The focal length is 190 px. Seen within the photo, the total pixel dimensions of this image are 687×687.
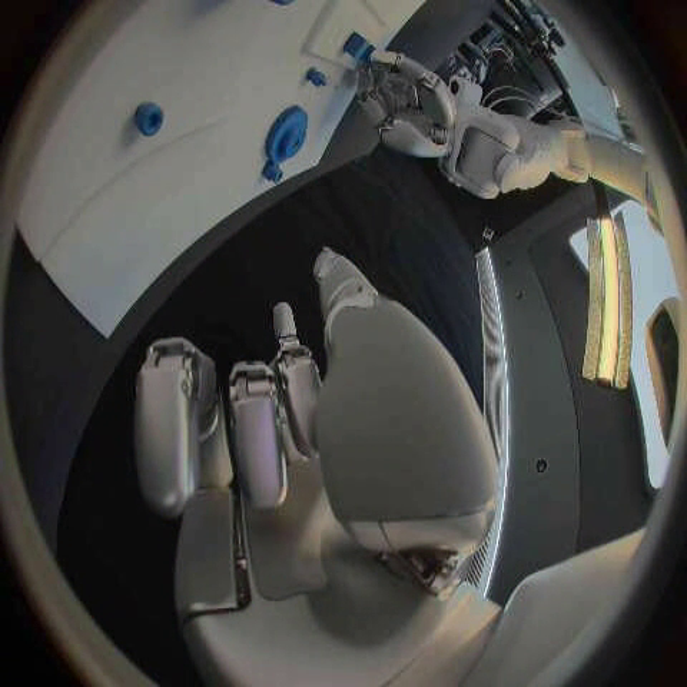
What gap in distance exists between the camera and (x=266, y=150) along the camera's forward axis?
17.2cm

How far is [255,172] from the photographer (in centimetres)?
19.0

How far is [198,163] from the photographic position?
0.108 metres

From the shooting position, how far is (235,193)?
0.188m

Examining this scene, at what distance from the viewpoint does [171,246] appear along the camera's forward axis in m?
0.142

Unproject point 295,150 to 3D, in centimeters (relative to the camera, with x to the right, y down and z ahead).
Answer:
(-5.3, -19.4, 19.4)

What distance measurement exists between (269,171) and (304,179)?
188 mm

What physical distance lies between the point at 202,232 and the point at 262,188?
103 millimetres

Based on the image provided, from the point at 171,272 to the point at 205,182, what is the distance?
0.104 m

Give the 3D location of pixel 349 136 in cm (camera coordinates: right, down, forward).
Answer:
(2.8, -38.4, 35.0)

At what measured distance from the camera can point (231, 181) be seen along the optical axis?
6.45 inches

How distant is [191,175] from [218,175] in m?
0.036

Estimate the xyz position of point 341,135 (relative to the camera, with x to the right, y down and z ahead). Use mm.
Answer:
(7, -345, 312)

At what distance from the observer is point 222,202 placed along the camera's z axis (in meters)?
0.177

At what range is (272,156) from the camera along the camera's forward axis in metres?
0.178

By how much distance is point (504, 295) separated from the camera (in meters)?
1.405
